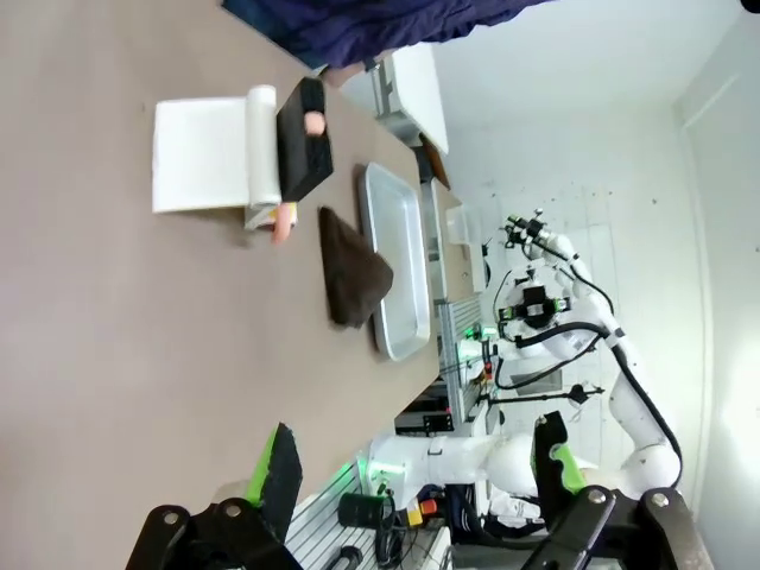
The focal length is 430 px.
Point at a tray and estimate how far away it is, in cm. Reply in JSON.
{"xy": [388, 204], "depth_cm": 87.9}
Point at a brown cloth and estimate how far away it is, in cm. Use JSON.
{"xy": [358, 276], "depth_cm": 62.5}
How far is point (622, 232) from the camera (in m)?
3.206
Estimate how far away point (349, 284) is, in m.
0.612
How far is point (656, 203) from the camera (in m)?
3.051
